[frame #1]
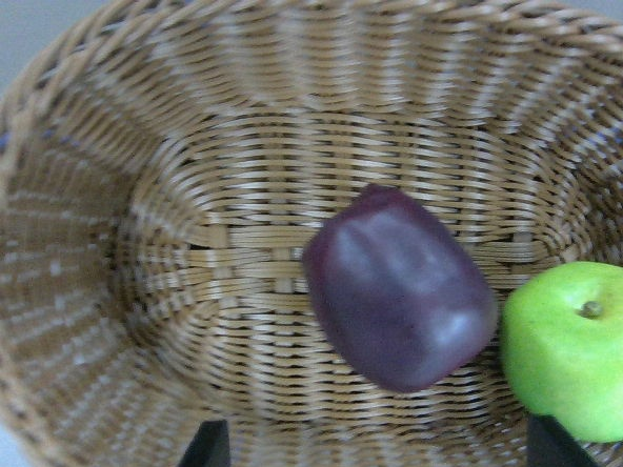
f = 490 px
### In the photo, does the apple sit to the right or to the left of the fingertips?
right

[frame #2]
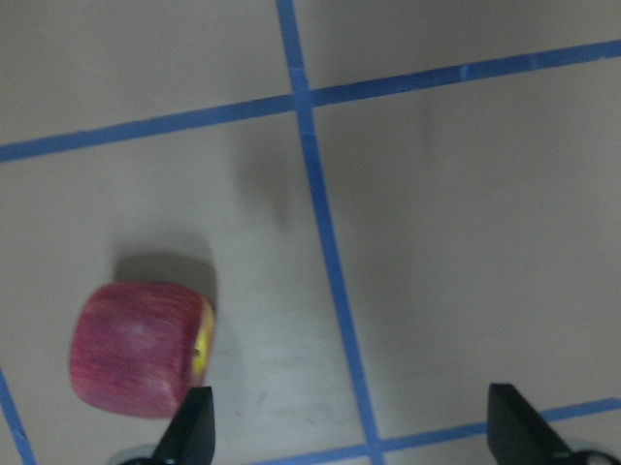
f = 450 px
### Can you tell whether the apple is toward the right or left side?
left

